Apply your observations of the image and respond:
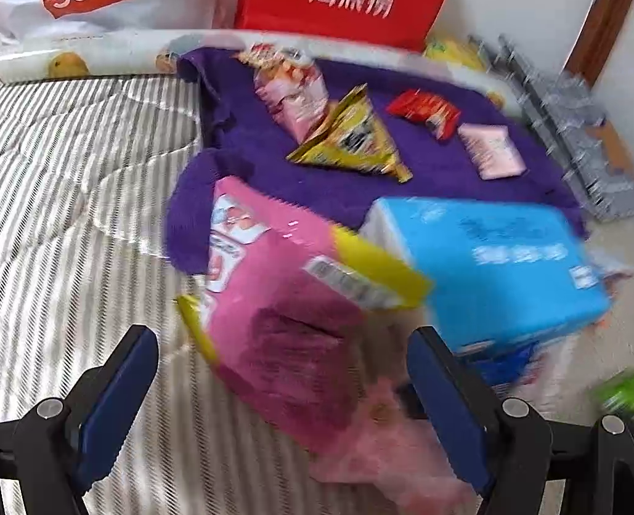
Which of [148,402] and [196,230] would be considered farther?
[196,230]

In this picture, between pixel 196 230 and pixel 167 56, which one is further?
pixel 167 56

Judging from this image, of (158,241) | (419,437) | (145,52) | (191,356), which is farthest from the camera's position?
(145,52)

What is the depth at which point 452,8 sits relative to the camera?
0.485 metres

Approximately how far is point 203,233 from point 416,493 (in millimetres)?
154

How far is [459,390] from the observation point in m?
0.083

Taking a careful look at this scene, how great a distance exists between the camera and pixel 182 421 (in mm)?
149

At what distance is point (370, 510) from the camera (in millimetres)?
144

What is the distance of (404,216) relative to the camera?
18.0cm

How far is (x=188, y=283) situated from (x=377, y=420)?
0.387 ft

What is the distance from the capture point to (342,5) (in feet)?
1.144

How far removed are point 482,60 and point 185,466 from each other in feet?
2.016

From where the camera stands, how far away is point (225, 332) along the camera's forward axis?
135 mm

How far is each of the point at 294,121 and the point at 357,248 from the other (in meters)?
0.165

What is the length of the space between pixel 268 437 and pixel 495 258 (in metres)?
0.137

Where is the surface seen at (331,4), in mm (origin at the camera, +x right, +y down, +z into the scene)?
(22, -273, 345)

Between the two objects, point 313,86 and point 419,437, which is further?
point 313,86

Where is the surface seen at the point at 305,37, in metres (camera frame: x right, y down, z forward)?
(-0.008, -0.219, 0.334)

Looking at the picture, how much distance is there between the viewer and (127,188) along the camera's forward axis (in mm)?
220

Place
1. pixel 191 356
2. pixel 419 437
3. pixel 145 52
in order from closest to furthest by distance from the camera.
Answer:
pixel 419 437
pixel 191 356
pixel 145 52

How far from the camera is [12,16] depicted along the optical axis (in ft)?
0.709

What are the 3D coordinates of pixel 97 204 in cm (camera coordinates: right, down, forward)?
(-13.6, -3.2, 20.6)

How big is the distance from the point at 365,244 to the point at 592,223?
1.241 feet
